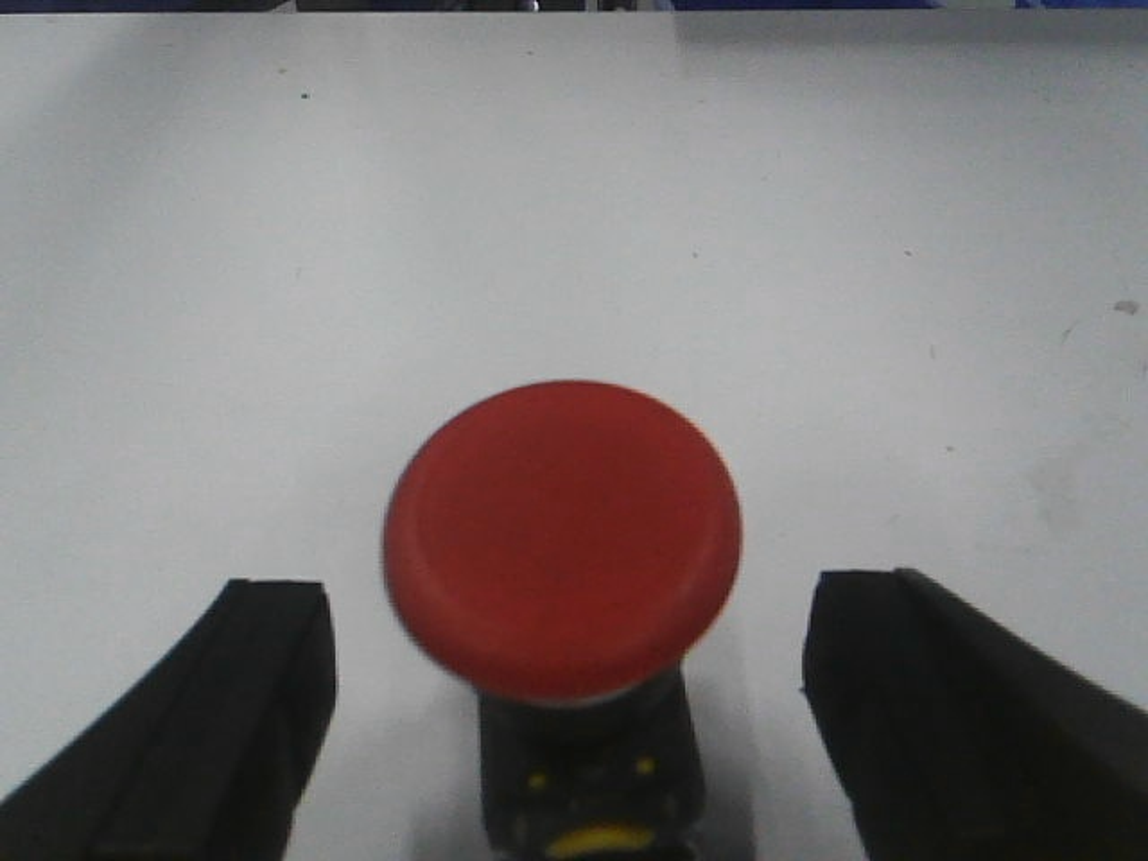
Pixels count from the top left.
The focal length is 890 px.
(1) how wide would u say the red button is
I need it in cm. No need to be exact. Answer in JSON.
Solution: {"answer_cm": 4}
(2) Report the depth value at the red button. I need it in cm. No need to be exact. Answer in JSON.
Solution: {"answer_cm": 9}
